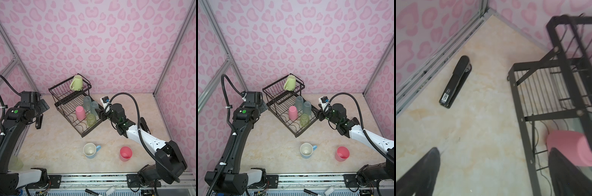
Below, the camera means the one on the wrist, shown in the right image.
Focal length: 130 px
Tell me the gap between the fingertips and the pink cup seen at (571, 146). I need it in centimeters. 28.0
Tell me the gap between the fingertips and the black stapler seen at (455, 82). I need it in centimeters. 28.5
